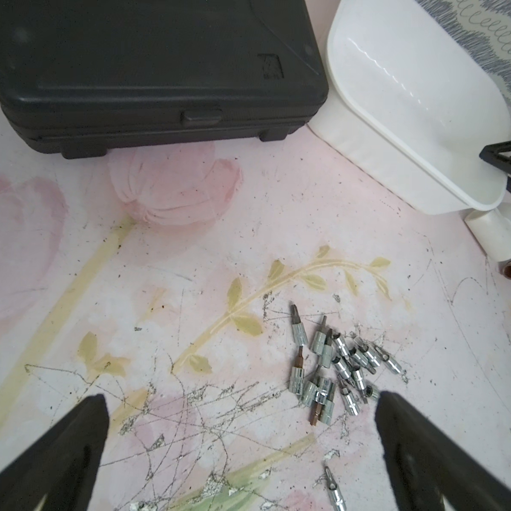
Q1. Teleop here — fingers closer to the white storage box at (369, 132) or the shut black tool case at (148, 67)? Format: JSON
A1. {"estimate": "shut black tool case"}

